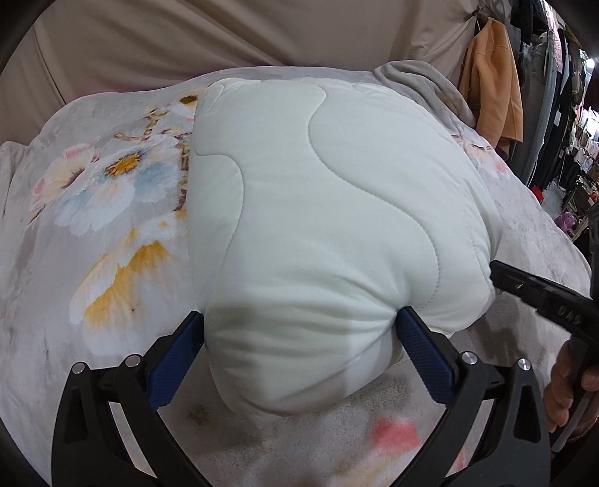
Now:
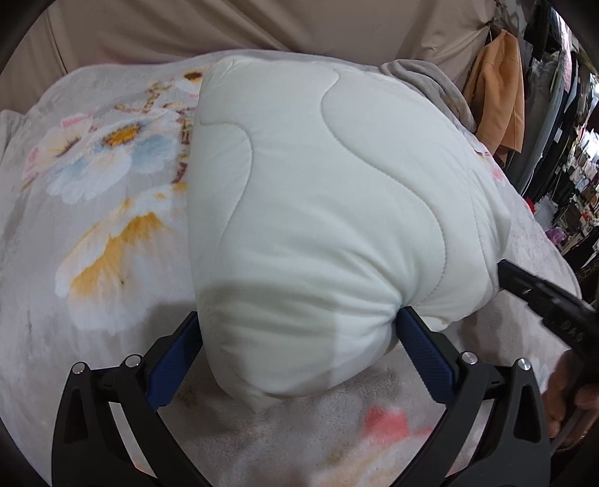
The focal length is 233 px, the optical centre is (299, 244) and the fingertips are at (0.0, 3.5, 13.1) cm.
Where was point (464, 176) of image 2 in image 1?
[455, 186]
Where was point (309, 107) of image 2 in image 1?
[296, 133]
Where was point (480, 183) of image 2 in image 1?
[472, 192]
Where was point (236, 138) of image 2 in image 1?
[228, 170]
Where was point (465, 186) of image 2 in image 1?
[457, 197]
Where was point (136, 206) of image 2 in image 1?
[142, 236]
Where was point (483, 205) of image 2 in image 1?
[474, 214]
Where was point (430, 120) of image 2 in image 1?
[420, 130]
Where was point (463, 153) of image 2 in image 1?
[455, 162]
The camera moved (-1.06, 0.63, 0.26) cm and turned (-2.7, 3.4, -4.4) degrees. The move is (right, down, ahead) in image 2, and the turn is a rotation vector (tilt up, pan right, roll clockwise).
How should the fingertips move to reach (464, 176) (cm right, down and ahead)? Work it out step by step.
In image 1: (455, 186)
Lens distortion: too large to triangulate
Estimated depth ≈ 11.5 cm
Right of the camera ≈ 10.4 cm
Down from the camera ≈ -4.3 cm
Offset = (right, down, depth) − fingertips = (10.4, -4.3, 11.5) − (0.0, 3.5, 13.1) = (10.4, -7.8, -1.6) cm
Between the fingers? no
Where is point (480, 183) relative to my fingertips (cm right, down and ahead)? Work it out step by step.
In image 1: (472, 192)
Lens distortion: too large to triangulate
Estimated depth ≈ 12.2 cm
Right of the camera ≈ 12.7 cm
Down from the camera ≈ -4.2 cm
Offset = (right, down, depth) − fingertips = (12.7, -4.2, 12.2) − (0.0, 3.5, 13.1) = (12.7, -7.7, -0.9) cm
Between the fingers? no
